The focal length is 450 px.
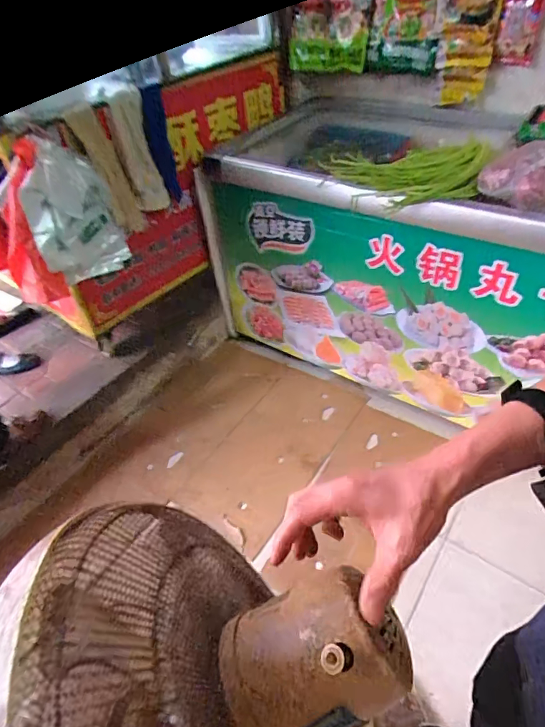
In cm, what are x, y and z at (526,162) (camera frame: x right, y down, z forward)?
(58.5, -46.1, 103.0)

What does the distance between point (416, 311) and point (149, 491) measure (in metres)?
1.051

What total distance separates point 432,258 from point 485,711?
0.980 metres

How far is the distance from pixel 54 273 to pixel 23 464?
0.607m

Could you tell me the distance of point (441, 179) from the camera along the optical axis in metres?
1.162

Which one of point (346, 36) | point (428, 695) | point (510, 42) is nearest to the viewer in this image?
point (428, 695)

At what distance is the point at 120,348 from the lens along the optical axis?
1.703 metres

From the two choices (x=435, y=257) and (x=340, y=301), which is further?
(x=340, y=301)

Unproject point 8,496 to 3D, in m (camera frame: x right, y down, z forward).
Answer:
(-0.805, 0.406, 1.364)

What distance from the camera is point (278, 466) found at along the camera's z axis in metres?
1.549

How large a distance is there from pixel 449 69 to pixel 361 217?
59.0cm

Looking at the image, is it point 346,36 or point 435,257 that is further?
point 346,36

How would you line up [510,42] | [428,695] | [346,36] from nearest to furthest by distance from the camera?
1. [428,695]
2. [510,42]
3. [346,36]

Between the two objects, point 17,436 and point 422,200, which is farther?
point 17,436

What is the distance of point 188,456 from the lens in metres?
1.594

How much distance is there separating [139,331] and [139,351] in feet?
0.273

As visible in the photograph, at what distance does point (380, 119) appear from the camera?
5.320ft

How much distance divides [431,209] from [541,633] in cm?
93.9

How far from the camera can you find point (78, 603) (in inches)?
12.64

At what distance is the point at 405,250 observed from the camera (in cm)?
126.3

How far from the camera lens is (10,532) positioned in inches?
53.40

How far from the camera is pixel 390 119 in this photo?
1.591 m

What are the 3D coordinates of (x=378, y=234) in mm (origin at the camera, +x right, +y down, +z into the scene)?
(302, -367, 1272)
